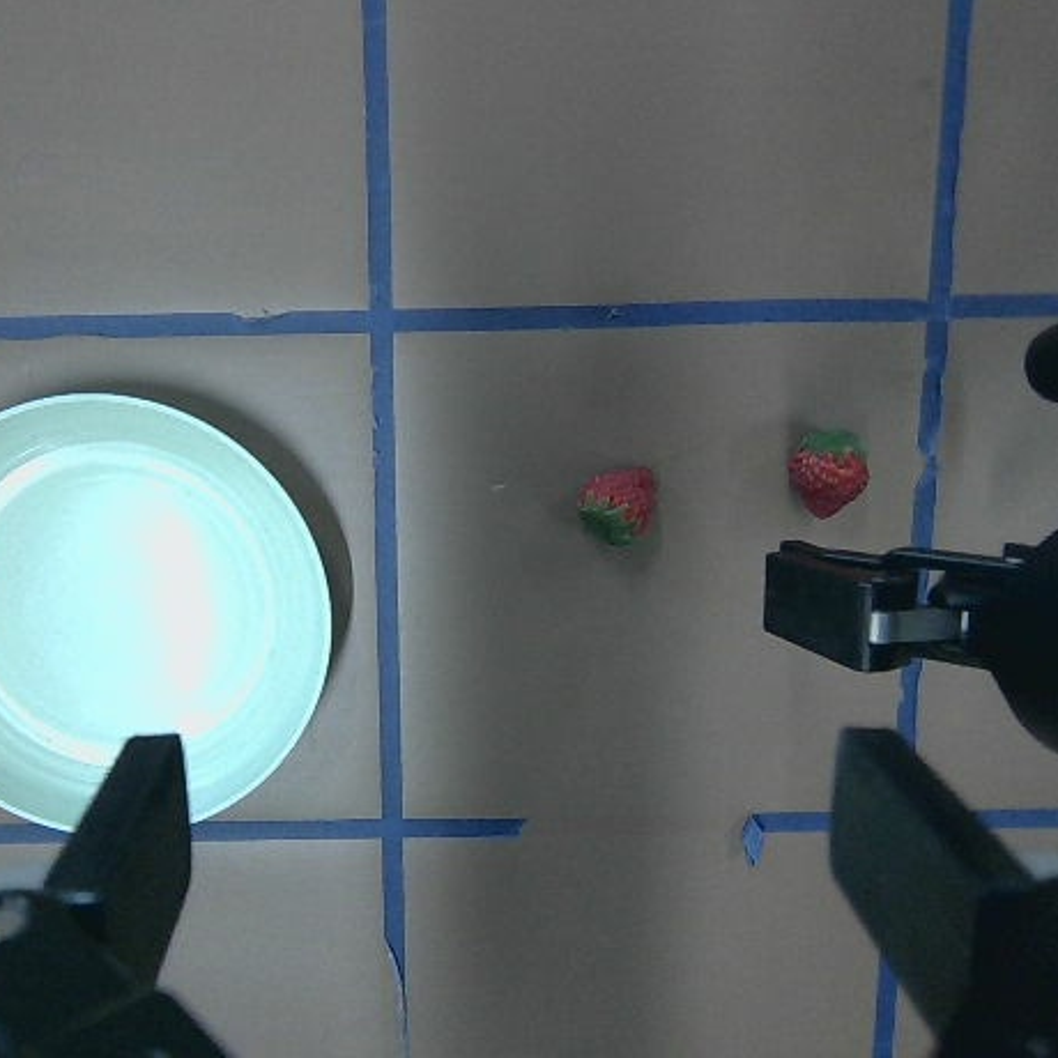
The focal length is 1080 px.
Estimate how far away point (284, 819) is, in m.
0.506
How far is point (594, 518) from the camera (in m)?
0.453
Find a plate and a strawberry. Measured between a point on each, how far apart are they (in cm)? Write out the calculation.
Plate: pixel (102, 576), depth ~ 47.9 cm
Strawberry: pixel (829, 472), depth ~ 44.3 cm
Difference in the image plane ~ 31.3 cm
Depth difference = 47.9 - 44.3 = 3.6 cm
Distance = sqrt(difference in the image plane**2 + depth difference**2) = sqrt(31.3**2 + 3.6**2) = 31.5 cm
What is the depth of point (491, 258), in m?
0.455
